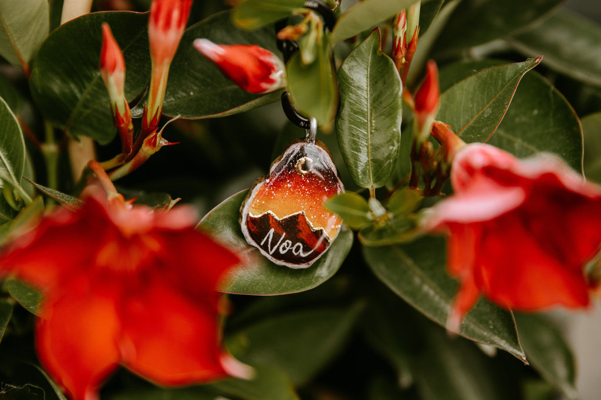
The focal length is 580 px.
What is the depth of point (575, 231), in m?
0.14
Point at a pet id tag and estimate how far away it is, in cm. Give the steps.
Location: (294, 206)
Edge pixels: (277, 263), (314, 140)
Span in pixels = sqrt((314 - 277)^2 + (263 - 140)^2) = 128 px
True span ≈ 3.7 cm
Distance = focal length * true span / span in pixels = 580 * 3.7 / 128 = 16.8 cm
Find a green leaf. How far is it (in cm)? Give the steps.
Location: (439, 291)
Edge pixels: (364, 248), (524, 355)
Span in pixels = sqrt((524 - 364)^2 + (355 - 248)^2) = 192 px
True span ≈ 6.6 cm
Distance = focal length * true span / span in pixels = 580 * 6.6 / 192 = 19.9 cm
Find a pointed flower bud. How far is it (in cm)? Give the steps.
Location: (117, 87)
Edge pixels: (104, 22), (128, 153)
Span in pixels = sqrt((128 - 104)^2 + (153 - 22)^2) = 133 px
True span ≈ 3.3 cm
Distance = focal length * true span / span in pixels = 580 * 3.3 / 133 = 14.4 cm
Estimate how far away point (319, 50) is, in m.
0.15
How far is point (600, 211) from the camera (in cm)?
13.2
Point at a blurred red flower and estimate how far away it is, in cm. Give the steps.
Location: (246, 65)
Edge pixels: (193, 43), (284, 81)
Span in pixels = sqrt((284 - 193)^2 + (81 - 43)^2) = 99 px
True span ≈ 2.7 cm
Distance = focal length * true span / span in pixels = 580 * 2.7 / 99 = 15.8 cm
